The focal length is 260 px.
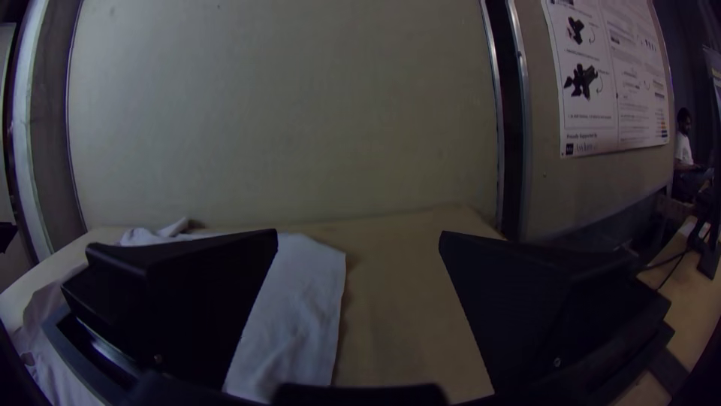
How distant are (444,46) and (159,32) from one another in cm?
77.2

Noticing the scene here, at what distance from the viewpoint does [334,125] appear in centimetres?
54.8

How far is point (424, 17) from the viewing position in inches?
20.03

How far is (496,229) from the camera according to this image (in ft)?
1.96

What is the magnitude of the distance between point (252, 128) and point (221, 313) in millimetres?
543

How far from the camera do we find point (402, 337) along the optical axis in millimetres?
223

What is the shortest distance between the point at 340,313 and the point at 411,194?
35.6cm

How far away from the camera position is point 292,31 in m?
0.51

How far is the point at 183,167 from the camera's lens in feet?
1.82

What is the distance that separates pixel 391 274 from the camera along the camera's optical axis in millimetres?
343

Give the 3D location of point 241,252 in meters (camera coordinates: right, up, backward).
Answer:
(-0.038, -0.026, -0.075)

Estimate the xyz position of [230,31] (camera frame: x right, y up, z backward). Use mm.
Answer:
(-312, 340, -503)

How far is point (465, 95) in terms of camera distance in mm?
541

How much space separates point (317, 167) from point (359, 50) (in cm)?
27.3

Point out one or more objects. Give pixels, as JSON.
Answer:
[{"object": "white poster", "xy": [608, 83]}]

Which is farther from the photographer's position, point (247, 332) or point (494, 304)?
point (247, 332)

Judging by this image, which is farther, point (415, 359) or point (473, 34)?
point (473, 34)
